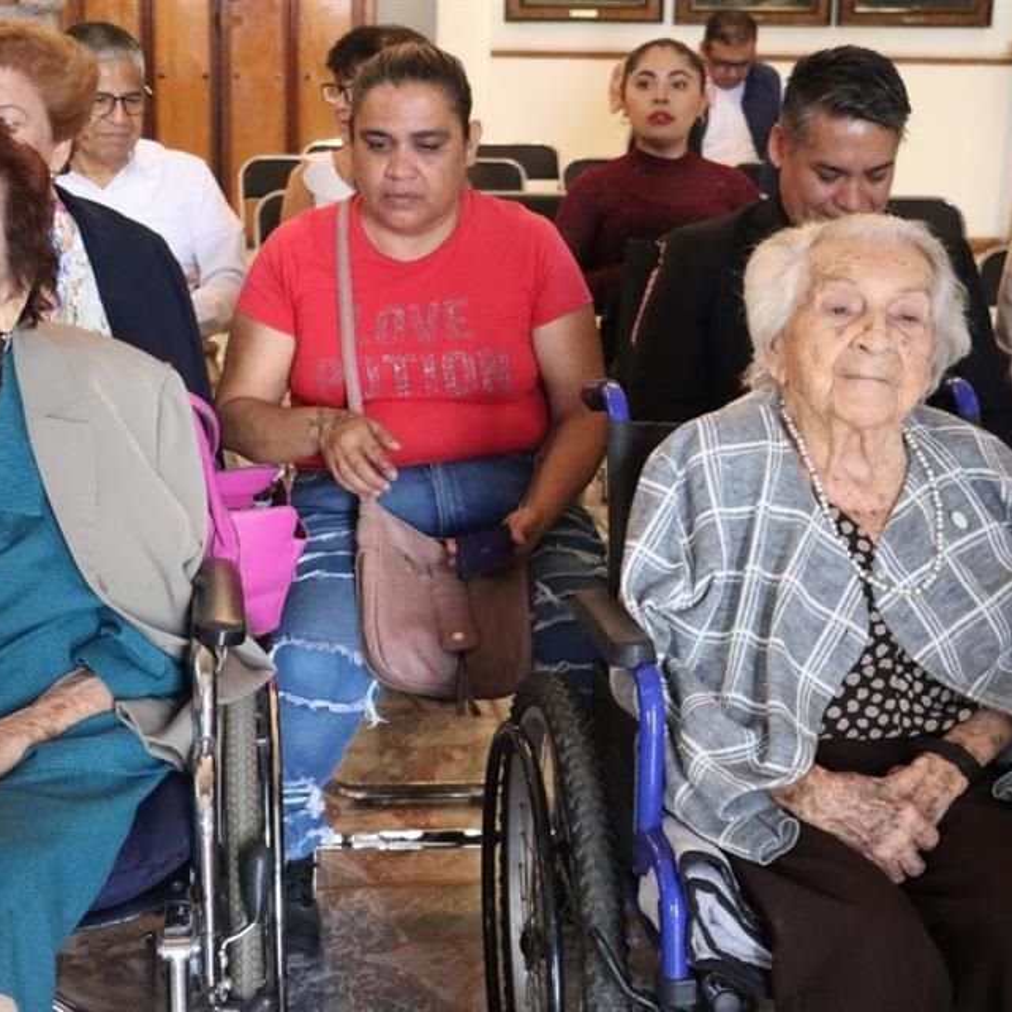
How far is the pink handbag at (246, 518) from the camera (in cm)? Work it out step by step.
Endpoints: (193, 395), (262, 639)
Real size ≈ 31.9 cm
Size in the image = √((262 - 193)² + (639 - 395)²) = 254 px
Focal length ≈ 1790 px
Distance from the camera = focal length · real size / size in the image = 1790 · 31.9 / 254 = 224.8 cm
